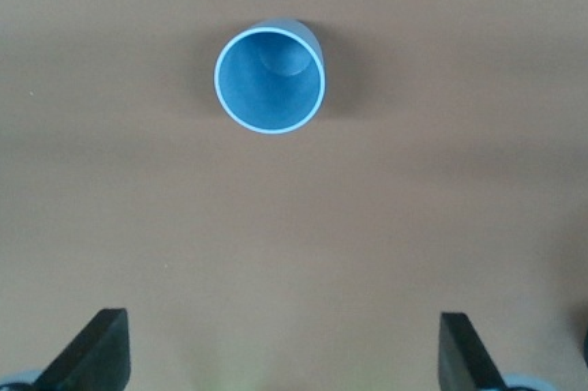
Centering the claw on the blue cup at column 270, row 79 means moving it 3 cm to the left and 7 cm up.
The range from the camera to the blue cup at column 270, row 79 is 47 cm.
